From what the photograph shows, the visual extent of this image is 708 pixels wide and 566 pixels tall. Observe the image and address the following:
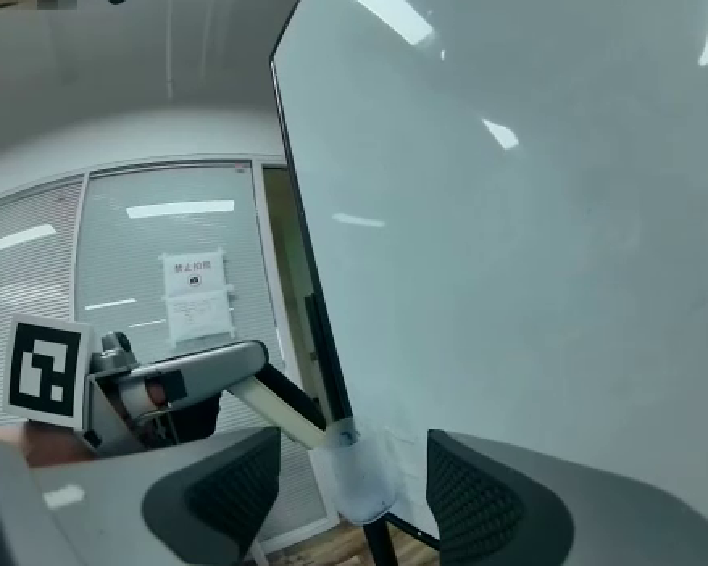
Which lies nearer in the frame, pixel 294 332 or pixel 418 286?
pixel 418 286

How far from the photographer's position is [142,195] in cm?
115.2

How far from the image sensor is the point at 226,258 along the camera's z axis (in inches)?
50.29

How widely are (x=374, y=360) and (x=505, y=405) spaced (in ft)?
0.446

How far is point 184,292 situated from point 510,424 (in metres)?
1.383

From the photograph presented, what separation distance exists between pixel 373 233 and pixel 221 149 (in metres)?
1.775

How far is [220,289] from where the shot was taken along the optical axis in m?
1.202

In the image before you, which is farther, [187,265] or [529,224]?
[187,265]

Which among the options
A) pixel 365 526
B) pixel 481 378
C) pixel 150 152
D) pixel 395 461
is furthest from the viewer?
pixel 150 152

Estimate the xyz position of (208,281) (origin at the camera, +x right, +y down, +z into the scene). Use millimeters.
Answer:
(-767, -24, 1185)

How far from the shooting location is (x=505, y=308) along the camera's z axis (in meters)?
0.135

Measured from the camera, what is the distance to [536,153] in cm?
11.3

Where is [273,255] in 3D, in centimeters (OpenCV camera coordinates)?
(-47.1, -16.7, 139.9)

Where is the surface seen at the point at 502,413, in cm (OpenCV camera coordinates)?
(10.1, 8.5, 13.4)

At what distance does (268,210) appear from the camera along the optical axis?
1.494m

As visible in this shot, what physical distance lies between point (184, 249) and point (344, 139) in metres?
1.300

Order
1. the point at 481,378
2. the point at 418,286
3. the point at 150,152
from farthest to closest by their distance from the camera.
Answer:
the point at 150,152 → the point at 418,286 → the point at 481,378

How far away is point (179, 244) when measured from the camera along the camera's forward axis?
3.868 ft

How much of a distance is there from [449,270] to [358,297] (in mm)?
112

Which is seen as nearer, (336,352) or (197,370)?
(197,370)

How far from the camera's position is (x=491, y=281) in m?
0.143

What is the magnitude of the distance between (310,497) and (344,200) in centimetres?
147.9

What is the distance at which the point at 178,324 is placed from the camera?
104.7 cm
